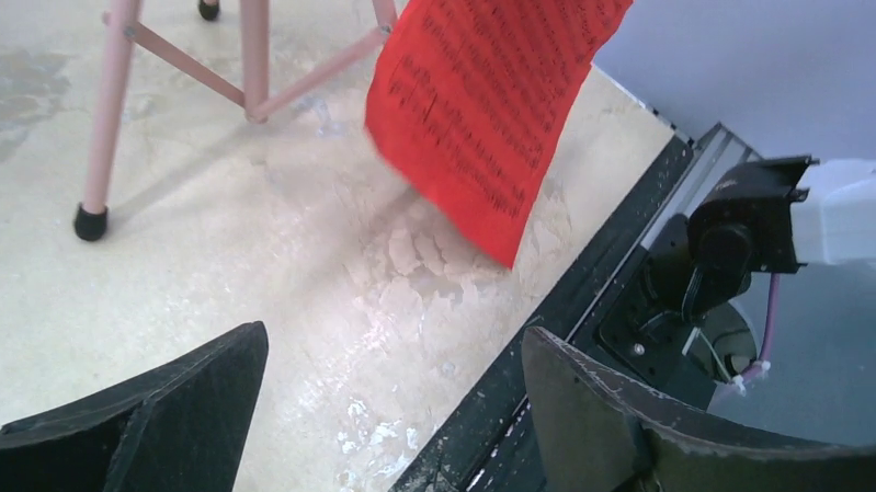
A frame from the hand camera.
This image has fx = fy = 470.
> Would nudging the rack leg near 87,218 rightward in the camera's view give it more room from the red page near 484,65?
no
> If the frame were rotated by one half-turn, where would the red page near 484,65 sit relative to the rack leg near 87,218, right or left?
left
